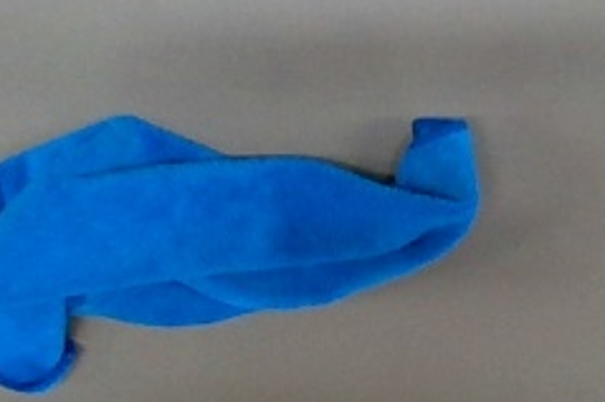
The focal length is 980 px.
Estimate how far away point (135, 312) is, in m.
0.47
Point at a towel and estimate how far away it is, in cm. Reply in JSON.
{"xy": [120, 218], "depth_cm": 45.1}
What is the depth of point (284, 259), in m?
0.46
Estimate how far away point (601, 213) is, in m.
0.48
